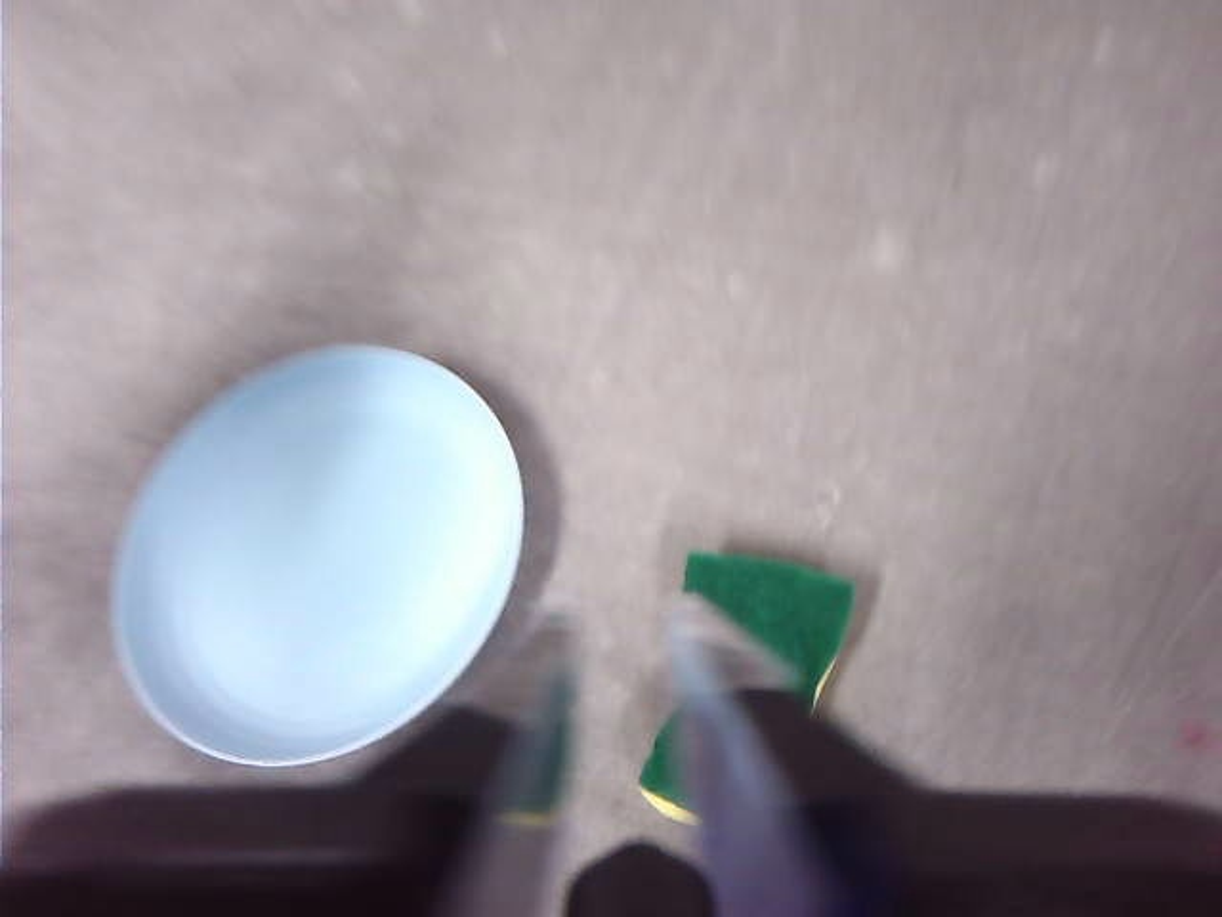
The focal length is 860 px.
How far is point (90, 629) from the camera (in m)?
0.432
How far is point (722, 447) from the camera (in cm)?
40.5
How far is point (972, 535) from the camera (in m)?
0.363
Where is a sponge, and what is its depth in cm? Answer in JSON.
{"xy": [776, 604], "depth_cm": 33.4}
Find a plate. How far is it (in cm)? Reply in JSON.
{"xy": [316, 545], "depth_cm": 42.1}
